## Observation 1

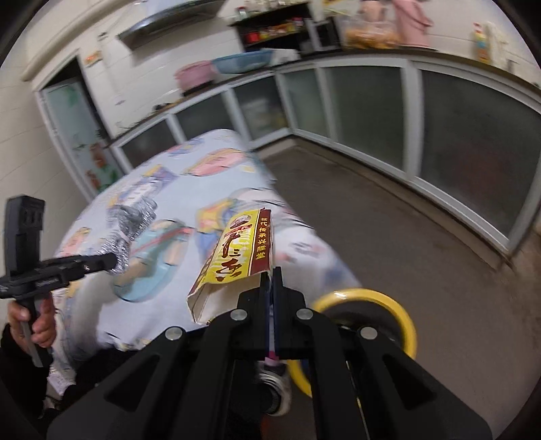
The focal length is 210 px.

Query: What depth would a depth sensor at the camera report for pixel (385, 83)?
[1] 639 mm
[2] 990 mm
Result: 1
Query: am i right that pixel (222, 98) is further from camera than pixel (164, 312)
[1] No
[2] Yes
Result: 2
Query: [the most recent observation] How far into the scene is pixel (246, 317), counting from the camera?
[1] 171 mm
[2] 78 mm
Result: 2
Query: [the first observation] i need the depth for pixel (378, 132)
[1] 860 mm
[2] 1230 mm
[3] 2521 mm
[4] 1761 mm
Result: 1
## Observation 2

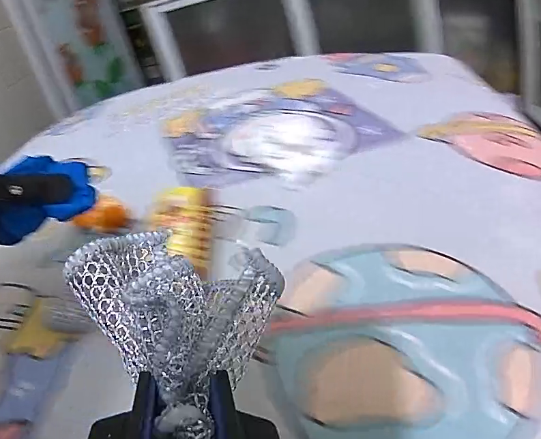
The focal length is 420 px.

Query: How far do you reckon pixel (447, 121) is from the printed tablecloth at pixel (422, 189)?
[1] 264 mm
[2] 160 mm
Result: 2
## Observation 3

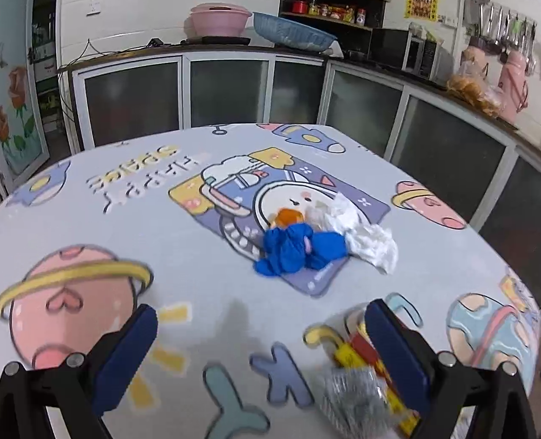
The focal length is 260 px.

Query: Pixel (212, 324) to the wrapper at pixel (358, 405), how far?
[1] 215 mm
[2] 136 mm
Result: 2
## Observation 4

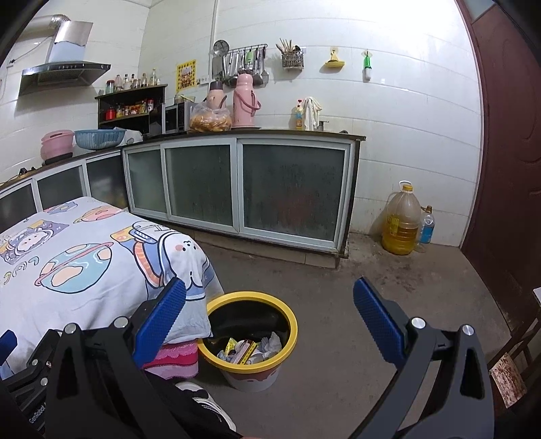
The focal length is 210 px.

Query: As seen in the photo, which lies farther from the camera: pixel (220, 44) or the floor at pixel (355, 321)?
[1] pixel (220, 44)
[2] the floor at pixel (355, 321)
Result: 1
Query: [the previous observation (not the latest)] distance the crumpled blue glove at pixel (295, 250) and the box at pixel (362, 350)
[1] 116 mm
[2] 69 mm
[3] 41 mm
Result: 1
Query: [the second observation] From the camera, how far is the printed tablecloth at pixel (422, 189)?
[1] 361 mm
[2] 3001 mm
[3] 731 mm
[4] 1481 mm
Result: 1
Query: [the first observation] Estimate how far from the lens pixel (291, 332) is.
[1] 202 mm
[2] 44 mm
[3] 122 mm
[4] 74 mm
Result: 4
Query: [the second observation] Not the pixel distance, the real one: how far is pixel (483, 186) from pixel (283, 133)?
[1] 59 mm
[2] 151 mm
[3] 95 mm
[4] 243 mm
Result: 4
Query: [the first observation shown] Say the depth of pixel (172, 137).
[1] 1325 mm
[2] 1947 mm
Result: 1
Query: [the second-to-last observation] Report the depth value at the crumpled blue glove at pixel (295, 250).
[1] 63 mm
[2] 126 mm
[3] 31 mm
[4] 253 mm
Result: 4
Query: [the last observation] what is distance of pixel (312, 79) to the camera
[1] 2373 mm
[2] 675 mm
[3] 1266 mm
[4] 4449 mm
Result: 3
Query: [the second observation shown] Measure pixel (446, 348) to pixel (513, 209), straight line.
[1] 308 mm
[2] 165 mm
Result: 2
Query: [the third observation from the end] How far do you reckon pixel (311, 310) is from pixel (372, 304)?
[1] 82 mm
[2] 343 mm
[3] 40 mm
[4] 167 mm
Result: 3
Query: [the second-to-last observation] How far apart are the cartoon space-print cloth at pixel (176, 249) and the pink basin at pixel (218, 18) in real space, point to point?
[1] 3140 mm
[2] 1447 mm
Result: 2
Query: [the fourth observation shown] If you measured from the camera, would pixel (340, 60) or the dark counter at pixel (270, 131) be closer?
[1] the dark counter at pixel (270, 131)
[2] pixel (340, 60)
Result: 1
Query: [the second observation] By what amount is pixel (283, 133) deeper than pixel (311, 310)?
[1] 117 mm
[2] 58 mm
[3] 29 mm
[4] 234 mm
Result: 4
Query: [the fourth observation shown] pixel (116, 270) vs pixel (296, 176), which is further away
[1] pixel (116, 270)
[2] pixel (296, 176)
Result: 2
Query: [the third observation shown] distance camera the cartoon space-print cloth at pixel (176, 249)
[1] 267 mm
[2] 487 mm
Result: 1
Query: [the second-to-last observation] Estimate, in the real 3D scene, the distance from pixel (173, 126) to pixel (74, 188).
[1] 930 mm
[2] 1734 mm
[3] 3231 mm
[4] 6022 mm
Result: 1
